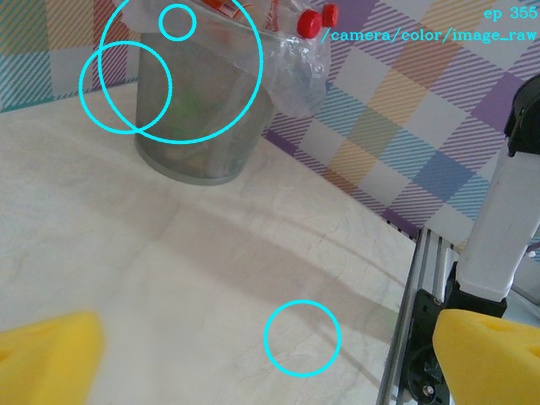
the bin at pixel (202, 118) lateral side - left
